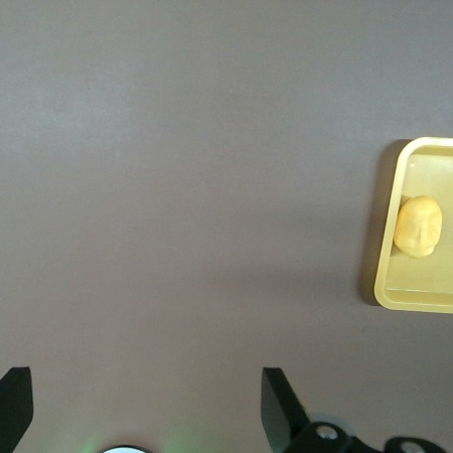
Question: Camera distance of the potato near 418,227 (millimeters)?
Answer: 548 mm

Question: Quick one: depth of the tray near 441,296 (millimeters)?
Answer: 610 mm

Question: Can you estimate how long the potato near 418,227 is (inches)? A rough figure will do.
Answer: 4 in

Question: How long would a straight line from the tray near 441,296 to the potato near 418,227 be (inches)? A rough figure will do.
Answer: 6 in

